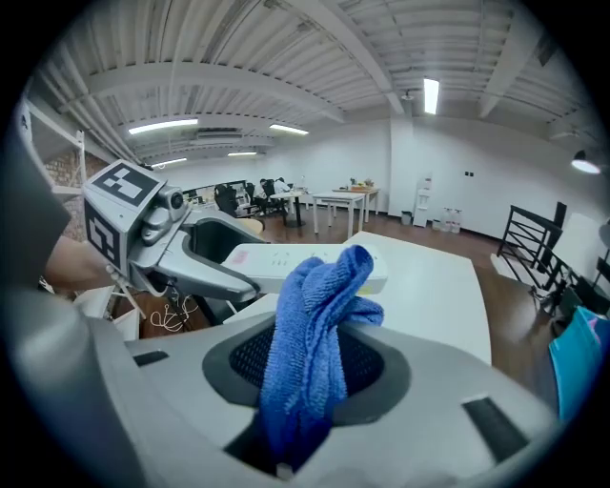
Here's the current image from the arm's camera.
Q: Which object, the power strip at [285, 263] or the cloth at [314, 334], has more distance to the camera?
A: the power strip
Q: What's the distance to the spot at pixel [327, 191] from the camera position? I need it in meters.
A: approx. 4.324 m
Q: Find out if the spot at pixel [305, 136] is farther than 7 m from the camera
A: no
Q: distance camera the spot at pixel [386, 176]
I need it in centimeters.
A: approx. 313.1 cm
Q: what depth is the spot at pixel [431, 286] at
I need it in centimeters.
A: approx. 36.1 cm
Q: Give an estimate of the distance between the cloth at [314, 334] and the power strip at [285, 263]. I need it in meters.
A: approx. 0.071 m
